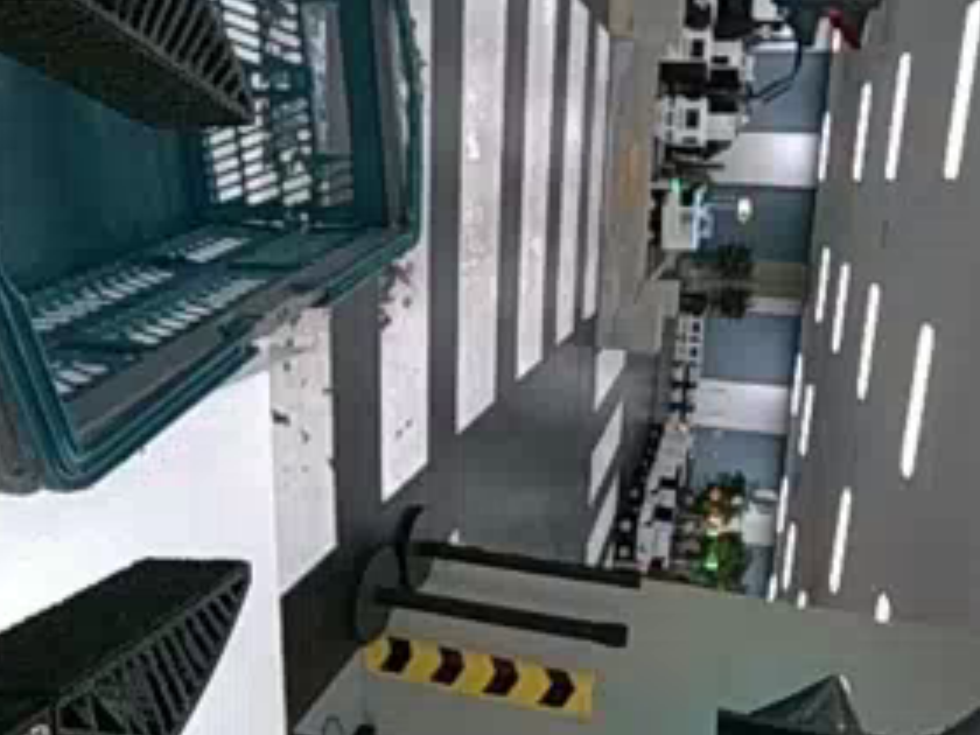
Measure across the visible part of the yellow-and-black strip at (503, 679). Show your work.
Real size: about 79.1 cm
Opposite edges: (365, 653), (592, 697)
Size in pixels = sqrt((592 - 365)^2 + (697 - 653)^2) = 231 px
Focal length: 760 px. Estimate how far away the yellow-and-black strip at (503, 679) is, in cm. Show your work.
Depth = focal length * real size / size in pixels = 760 * 79.1 / 231 = 260.2 cm
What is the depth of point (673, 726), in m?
2.394
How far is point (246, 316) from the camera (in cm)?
34.0
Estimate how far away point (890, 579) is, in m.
6.287
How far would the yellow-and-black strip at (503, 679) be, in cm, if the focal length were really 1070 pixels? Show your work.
Depth = focal length * real size / size in pixels = 1070 * 79.1 / 231 = 366.4 cm
